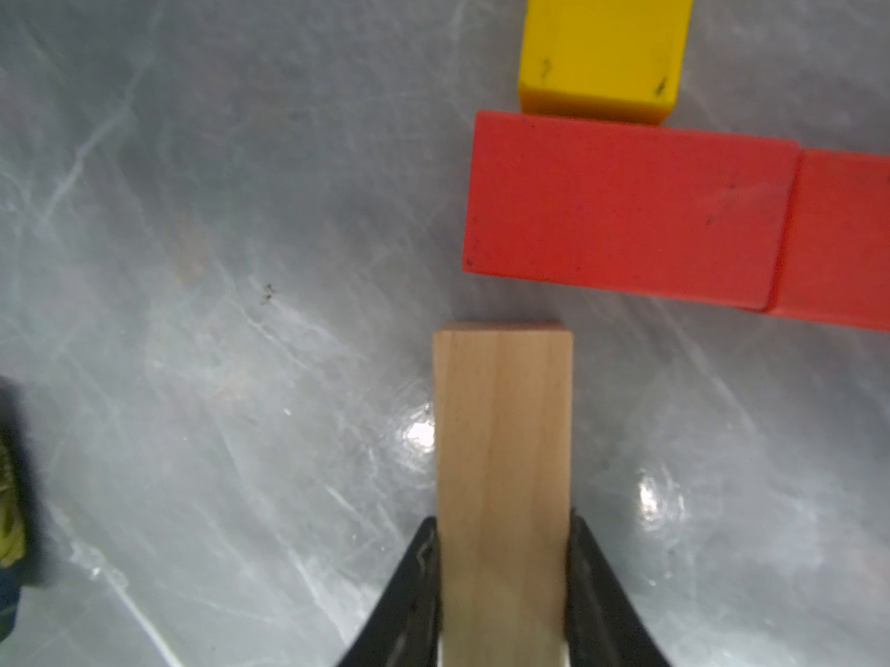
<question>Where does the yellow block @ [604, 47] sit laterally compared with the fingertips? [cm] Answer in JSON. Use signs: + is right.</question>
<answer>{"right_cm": 2.1}</answer>
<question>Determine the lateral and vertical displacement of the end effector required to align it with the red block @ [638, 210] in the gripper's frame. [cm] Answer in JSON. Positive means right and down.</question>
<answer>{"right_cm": 2.8, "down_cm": -7.4}</answer>
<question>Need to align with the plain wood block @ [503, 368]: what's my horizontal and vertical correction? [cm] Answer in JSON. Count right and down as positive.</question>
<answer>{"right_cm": 0.3, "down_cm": -4.6}</answer>
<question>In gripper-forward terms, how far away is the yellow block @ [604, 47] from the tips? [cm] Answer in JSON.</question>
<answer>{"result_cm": 2.1}</answer>
